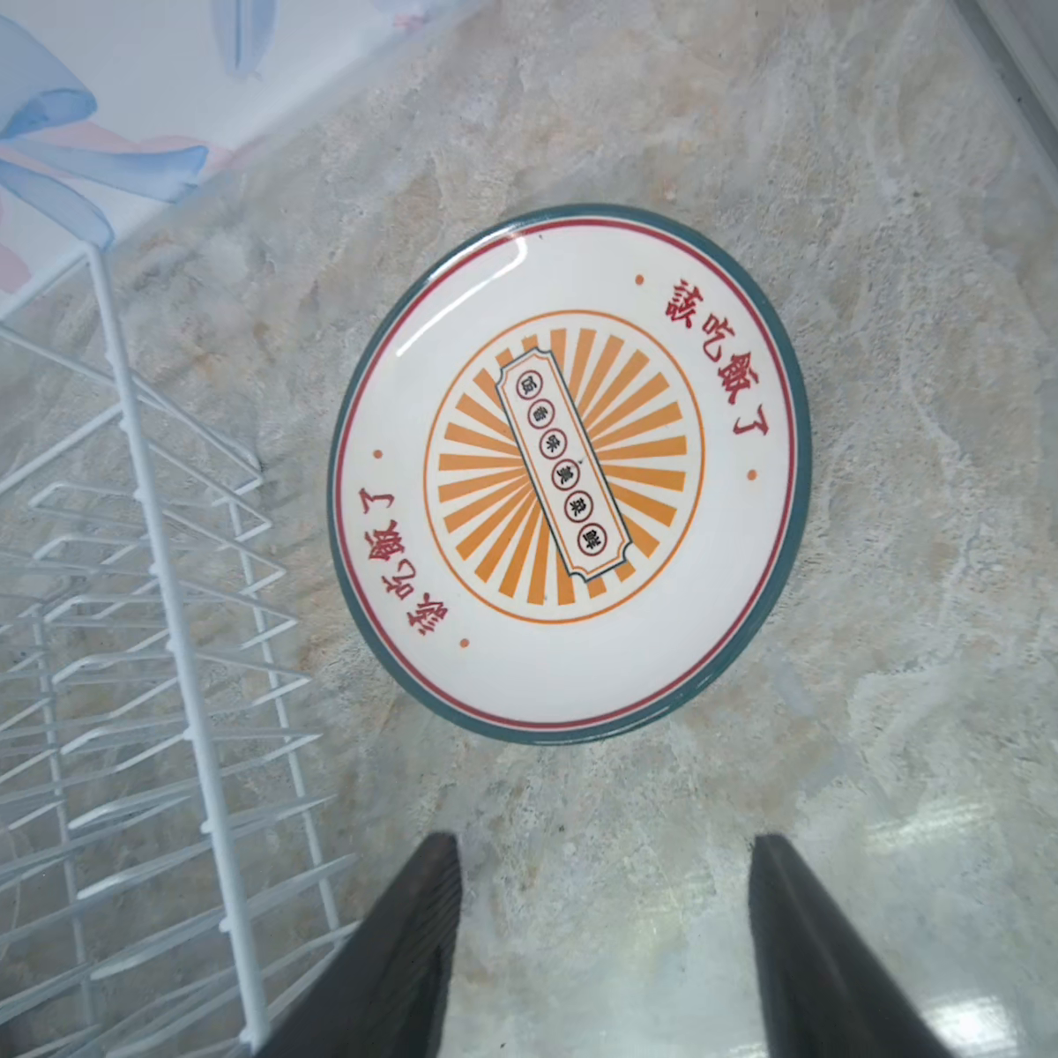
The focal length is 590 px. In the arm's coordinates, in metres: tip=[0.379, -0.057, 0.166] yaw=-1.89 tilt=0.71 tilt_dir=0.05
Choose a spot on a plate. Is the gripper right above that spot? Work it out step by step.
Plate: pixel (569, 490)
Spot straight below the gripper: (709, 732)
Error right in the image ≈ -0.052 m
Error up in the image ≈ 0.092 m
Image right, in the arm's axes = (cos(yaw), sin(yaw)) = (cos(-1.89), sin(-1.89)) = (-0.314, -0.949)
Image up, in the arm's axes = (-sin(yaw), cos(yaw)) = (0.949, -0.314)
Move = error right × image right + error up × image up = -0.052 × (-0.314, -0.949) + 0.092 × (0.949, -0.314) = (0.104, 0.020) m
Goal = tip + move = (0.379, -0.057) + (0.104, 0.020) = (0.483, -0.037) m
Length of the move = √(0.104² + 0.020²) = 0.106 m
Lined up (within 0.02 m)? 0.106 ≥ 0.02, so no
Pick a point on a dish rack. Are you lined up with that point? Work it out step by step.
Dish rack: pixel (81, 725)
Spot straight below the gripper: (709, 732)
Error right in the image ≈ -0.351 m
Error up in the image ≈ -0.009 m
Image right, in the arm's axes = (cos(yaw), sin(yaw)) = (cos(-1.89), sin(-1.89)) = (-0.314, -0.949)
Image up, in the arm's axes = (-sin(yaw), cos(yaw)) = (0.949, -0.314)
Move = error right × image right + error up × image up = -0.351 × (-0.314, -0.949) + (-0.009) × (0.949, -0.314) = (0.102, 0.336) m
Goal = tip + move = (0.379, -0.057) + (0.102, 0.336) = (0.481, 0.279) m
Length of the move = √(0.102² + 0.336²) = 0.351 m
Lined up (within 0.02 m)? 0.351 ≥ 0.02, so no
